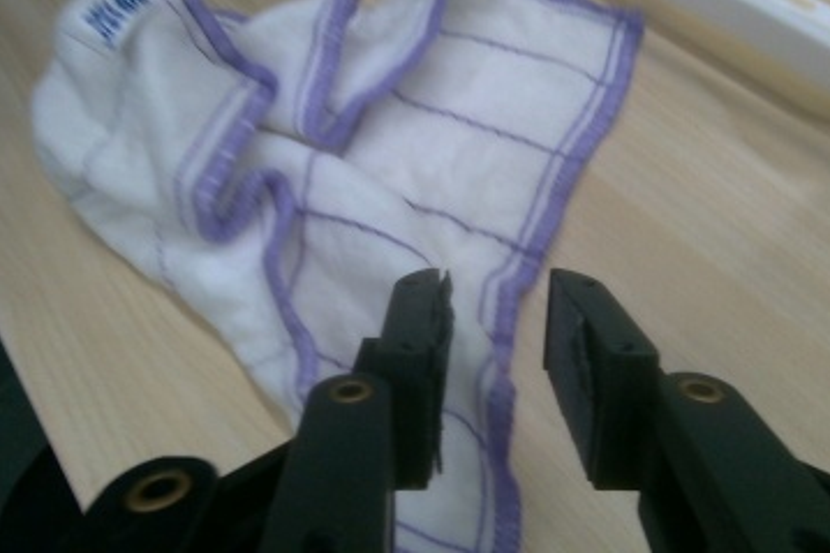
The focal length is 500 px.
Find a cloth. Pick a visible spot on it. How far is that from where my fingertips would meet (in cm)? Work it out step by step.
Where the fingertips would meet: at (487, 304), depth ≈ 11.2 cm
Cloth: at (320, 146), depth ≈ 18.6 cm
Forward = object depth − fingertip depth = 18.6 − 11.2 = 7.4 cm
Right of the fingertips ≈ -5.6 cm
Down from the fingertips ≈ -5.4 cm
Total distance = √(forward² + right² + down²) = √(7.4² + (-5.6)² + (-5.4)²) = 10.7 cm
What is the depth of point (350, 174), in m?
0.173
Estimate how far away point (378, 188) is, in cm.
17.4
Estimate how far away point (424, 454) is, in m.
0.077
